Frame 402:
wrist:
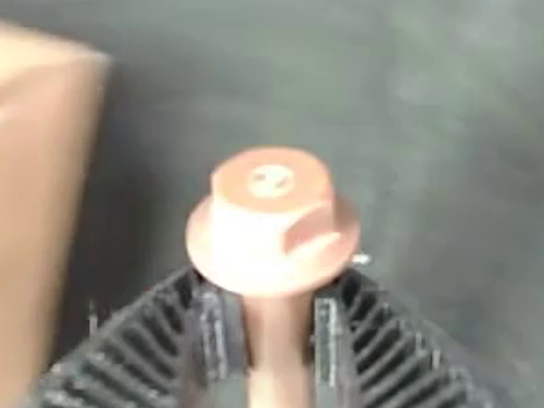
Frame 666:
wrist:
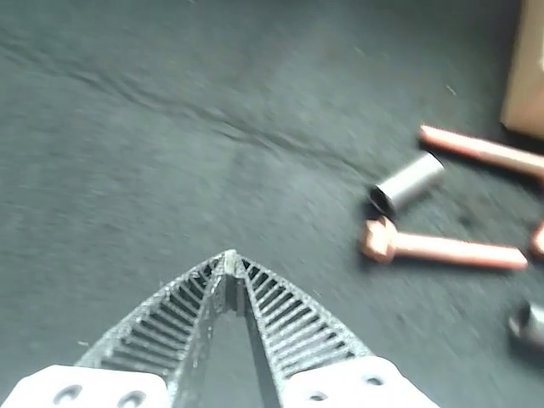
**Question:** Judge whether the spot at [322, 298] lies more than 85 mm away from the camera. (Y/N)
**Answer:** Y.

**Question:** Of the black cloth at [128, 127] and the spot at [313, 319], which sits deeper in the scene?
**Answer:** black cloth at [128, 127]

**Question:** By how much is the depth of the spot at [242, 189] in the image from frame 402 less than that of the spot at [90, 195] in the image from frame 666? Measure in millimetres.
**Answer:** 74

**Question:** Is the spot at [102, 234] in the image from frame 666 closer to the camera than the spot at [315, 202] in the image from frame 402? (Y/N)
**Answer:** N.

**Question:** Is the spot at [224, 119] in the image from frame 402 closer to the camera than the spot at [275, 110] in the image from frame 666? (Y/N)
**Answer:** Y.

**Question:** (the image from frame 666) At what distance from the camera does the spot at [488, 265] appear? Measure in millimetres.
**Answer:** 173

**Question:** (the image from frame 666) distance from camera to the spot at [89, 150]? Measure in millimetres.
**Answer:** 200

